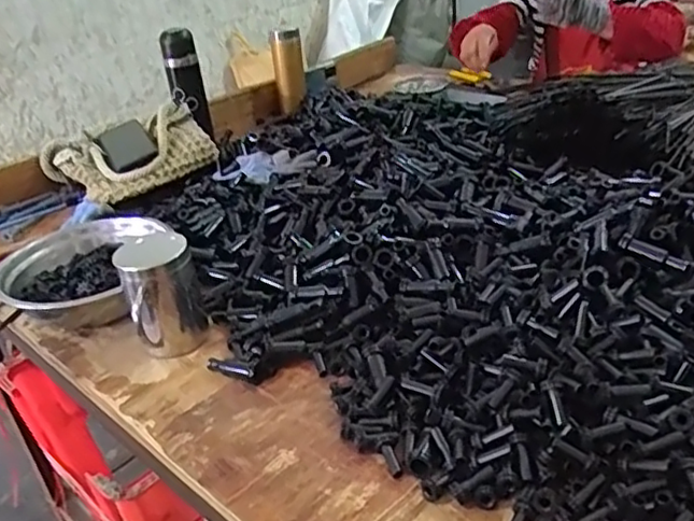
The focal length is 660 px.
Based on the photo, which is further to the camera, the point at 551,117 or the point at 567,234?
the point at 551,117

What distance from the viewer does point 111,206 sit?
3.325 feet

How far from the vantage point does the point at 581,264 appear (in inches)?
25.53

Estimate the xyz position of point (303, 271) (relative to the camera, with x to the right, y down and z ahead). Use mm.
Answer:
(-51, 13, 779)

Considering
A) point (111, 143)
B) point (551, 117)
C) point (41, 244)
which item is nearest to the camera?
point (41, 244)

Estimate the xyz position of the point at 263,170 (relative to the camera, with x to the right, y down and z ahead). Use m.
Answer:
(-0.132, -0.141, 1.029)

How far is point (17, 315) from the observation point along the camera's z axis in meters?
0.835

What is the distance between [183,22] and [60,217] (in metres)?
1.892

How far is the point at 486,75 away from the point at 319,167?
24.01 inches

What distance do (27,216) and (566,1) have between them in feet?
3.472

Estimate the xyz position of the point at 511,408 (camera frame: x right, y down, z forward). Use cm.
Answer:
(13.8, 12.4, 54.8)

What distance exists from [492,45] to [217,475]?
3.344ft

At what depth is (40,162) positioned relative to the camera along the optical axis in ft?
3.571

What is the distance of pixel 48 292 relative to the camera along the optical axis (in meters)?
0.813

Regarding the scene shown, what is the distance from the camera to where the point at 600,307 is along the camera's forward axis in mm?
600

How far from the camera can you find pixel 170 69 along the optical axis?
115.9cm

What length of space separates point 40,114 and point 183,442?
217.7 centimetres

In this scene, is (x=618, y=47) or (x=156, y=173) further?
(x=618, y=47)

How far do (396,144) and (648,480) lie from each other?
62.2 centimetres

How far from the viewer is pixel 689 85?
1.055 meters

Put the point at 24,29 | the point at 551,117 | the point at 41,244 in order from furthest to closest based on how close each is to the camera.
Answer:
the point at 24,29 → the point at 551,117 → the point at 41,244

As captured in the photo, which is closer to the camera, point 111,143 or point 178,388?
point 178,388

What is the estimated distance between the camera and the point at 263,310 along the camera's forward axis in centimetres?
74.1
